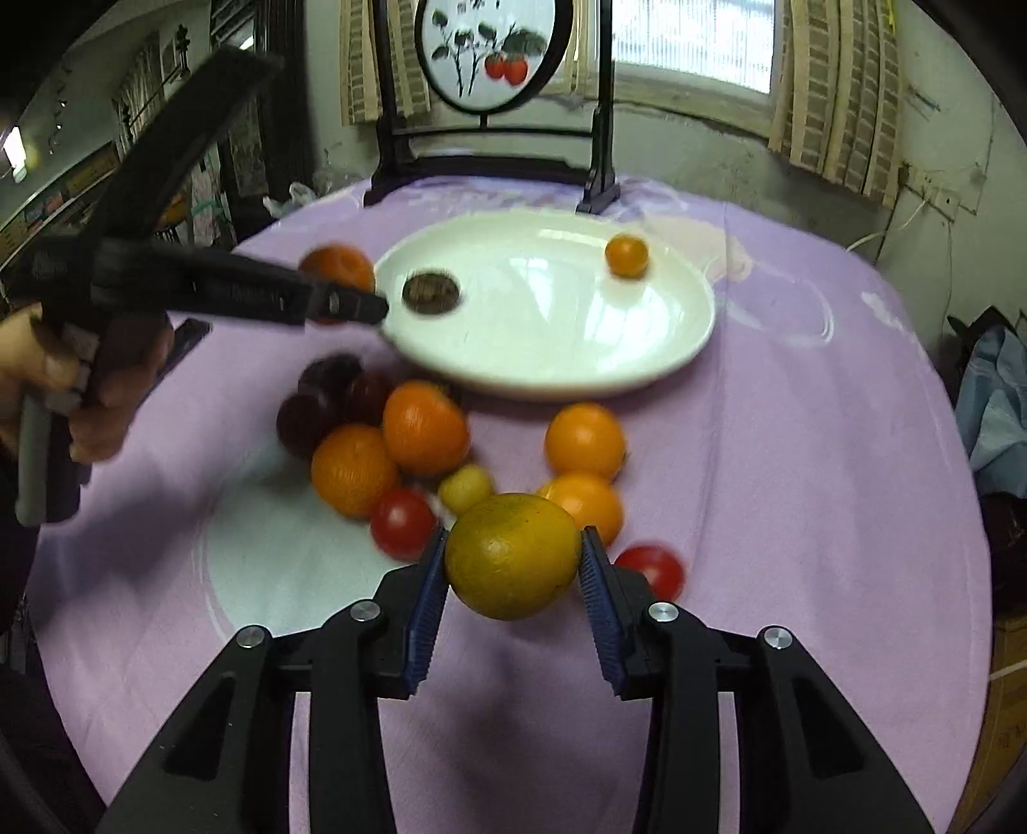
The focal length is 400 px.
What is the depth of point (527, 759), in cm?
11.3
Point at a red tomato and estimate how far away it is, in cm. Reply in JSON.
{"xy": [404, 519], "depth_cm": 15.7}
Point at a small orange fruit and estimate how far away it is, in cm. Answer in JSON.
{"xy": [583, 435], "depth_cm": 17.6}
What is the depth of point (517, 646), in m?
0.144
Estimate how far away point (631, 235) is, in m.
0.298
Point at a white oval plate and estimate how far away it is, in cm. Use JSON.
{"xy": [543, 323], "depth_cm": 27.0}
